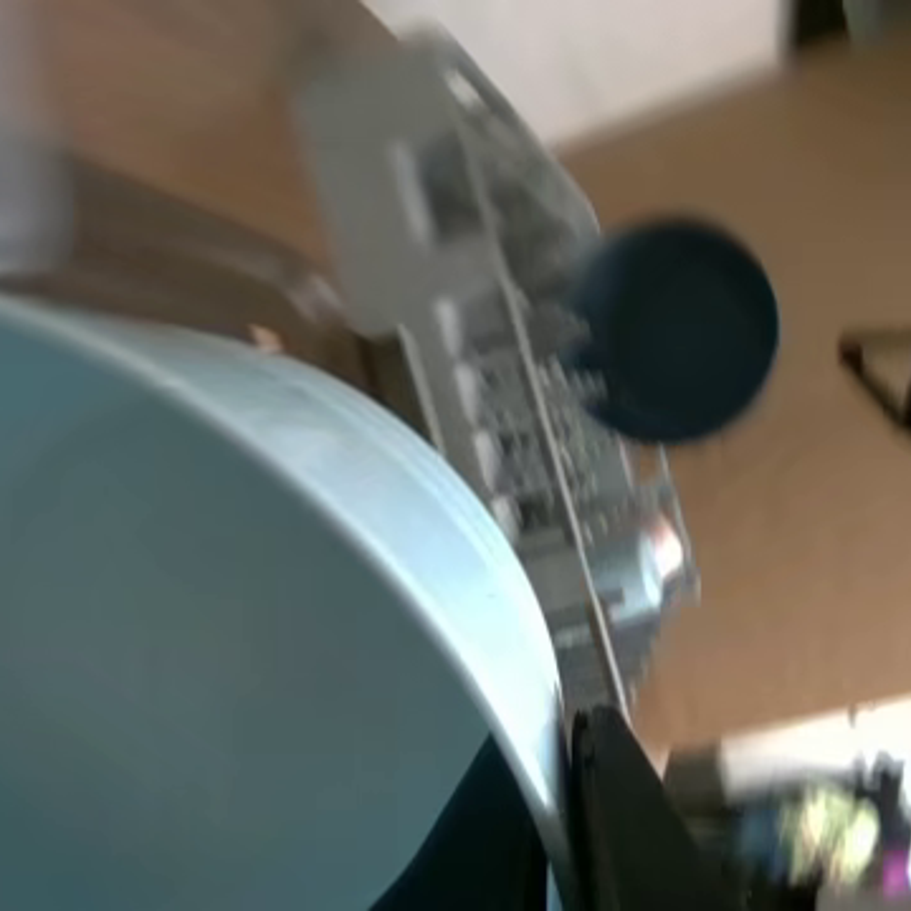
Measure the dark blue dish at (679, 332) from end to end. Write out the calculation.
Real size ≈ 19.3 cm
Edges: (668, 218), (668, 444)
Size in the image = 444 - 218 = 226 px
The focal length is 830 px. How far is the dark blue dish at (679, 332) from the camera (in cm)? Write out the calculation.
Distance from the camera = focal length * real size / size in the image = 830 * 19.3 / 226 = 70.9 cm
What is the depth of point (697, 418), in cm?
71.7
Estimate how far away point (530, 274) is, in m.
0.763
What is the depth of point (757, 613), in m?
1.073
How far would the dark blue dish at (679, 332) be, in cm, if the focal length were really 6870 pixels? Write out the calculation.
Distance from the camera = focal length * real size / size in the image = 6870 * 19.3 / 226 = 586.7 cm
